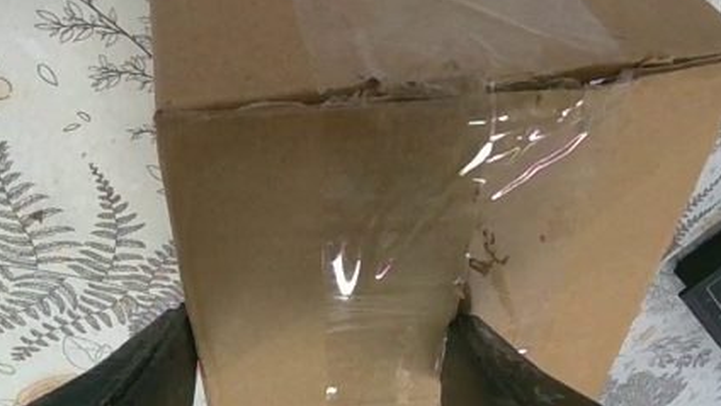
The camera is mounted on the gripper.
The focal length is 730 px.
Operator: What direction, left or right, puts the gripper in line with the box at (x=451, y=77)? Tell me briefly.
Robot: right
